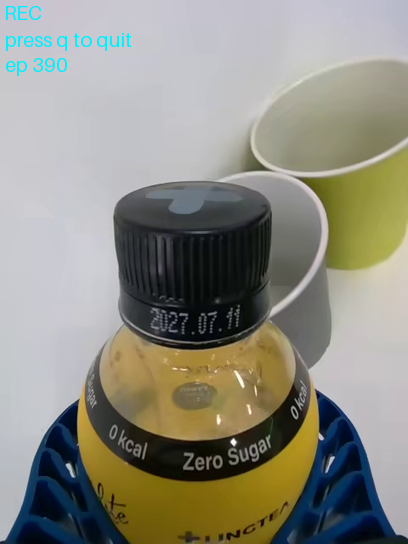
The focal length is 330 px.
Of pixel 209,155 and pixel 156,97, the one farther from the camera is pixel 209,155.
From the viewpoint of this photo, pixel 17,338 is 0.35 m away.
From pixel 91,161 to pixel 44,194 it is 0.06 m.
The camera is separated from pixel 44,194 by 0.32 m.
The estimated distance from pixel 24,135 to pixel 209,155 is 0.21 m.
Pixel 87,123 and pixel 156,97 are 0.08 m apart.
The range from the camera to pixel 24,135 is 0.30 m.
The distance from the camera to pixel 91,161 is 0.33 m.
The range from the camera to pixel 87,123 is 0.33 m.
